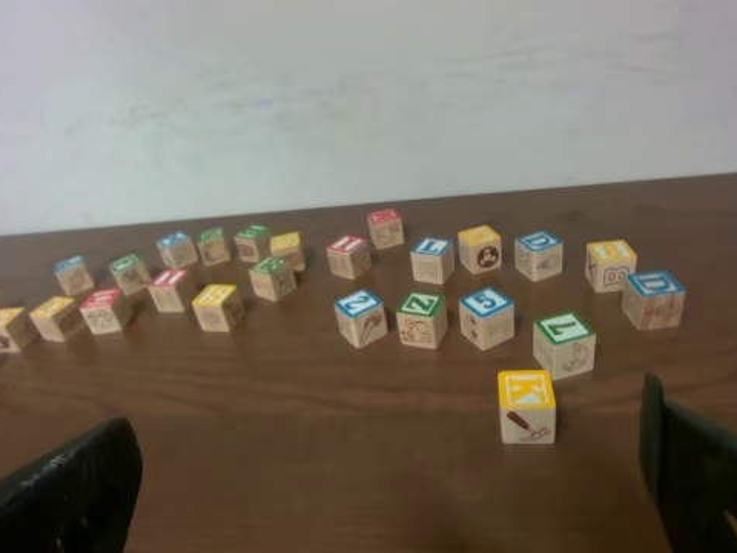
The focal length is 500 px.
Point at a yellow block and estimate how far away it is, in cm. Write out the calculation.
Pixel: (525, 389)
Endpoints: (499, 389), (551, 389)
Size in the image = 551 - 499 = 52 px
True size ≈ 2.9 cm
Distance = focal length * true size / size in the image = 500 * 2.9 / 52 = 27.9 cm
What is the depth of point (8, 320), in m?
0.454
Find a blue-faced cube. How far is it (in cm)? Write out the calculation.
Pixel: (654, 291)
Endpoints: (653, 272), (653, 329)
Size in the image = 329 - 272 = 57 px
True size ≈ 4.1 cm
Distance = focal length * true size / size in the image = 500 * 4.1 / 57 = 36.0 cm
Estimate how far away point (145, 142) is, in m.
0.639
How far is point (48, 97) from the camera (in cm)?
62.7
